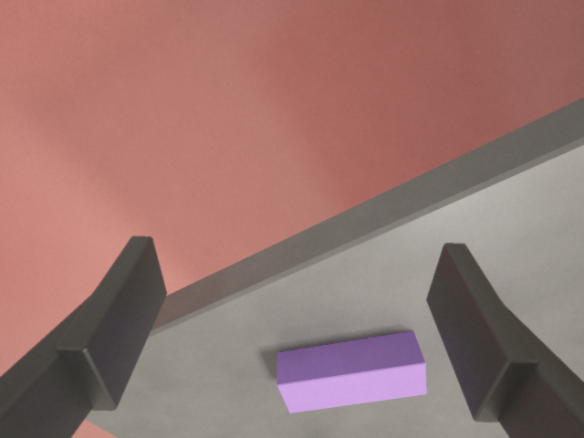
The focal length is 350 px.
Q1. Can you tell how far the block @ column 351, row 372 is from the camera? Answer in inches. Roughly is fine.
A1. Roughly 7 inches.

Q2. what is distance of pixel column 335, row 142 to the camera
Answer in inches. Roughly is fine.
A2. Roughly 35 inches.

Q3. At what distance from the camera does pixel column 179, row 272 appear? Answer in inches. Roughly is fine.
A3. Roughly 45 inches.

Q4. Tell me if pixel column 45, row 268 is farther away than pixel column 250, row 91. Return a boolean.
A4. True

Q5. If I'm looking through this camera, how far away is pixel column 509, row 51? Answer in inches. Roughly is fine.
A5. Roughly 31 inches.

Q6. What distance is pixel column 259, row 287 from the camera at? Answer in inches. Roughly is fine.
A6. Roughly 7 inches.

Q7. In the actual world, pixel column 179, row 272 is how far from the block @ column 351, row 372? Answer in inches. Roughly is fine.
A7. Roughly 41 inches.

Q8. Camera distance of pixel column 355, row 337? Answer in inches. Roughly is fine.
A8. Roughly 8 inches.

